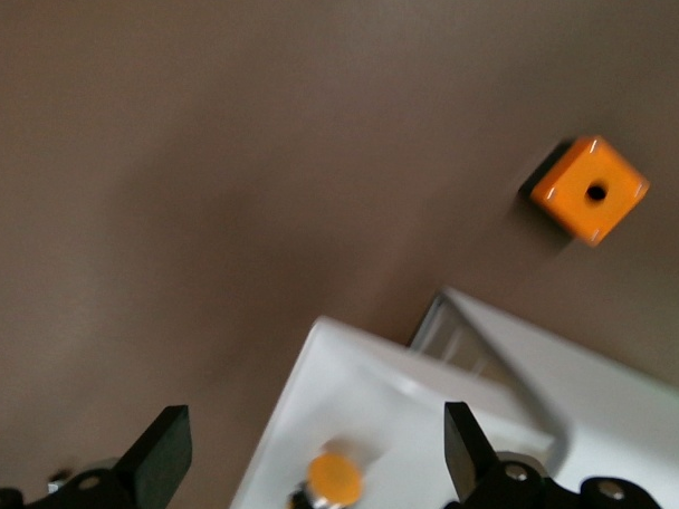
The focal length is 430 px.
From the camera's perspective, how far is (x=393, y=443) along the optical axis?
292 mm

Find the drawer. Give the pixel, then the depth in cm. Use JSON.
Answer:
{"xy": [366, 397], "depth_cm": 28.3}

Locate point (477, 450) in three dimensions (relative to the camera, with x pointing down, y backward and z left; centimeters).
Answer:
(5.3, -11.6, -3.8)

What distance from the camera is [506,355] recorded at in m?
0.319

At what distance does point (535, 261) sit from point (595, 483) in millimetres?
438

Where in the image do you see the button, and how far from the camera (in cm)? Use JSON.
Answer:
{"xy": [334, 478], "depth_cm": 28.1}

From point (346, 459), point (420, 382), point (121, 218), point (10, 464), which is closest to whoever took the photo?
point (420, 382)

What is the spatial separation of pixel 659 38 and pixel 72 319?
0.719 m

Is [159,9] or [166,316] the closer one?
[159,9]

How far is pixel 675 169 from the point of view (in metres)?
0.473

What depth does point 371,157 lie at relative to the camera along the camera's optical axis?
46.9 centimetres

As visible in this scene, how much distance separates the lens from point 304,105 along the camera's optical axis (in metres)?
0.455

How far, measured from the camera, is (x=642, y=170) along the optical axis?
47.2cm

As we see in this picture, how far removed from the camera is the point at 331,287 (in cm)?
50.6

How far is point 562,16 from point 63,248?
1.946 feet

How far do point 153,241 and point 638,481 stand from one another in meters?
0.476

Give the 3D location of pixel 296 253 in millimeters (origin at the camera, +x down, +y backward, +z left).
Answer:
(-1, -495, 49)

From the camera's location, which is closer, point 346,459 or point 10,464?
point 346,459

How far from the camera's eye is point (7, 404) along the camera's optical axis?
543mm
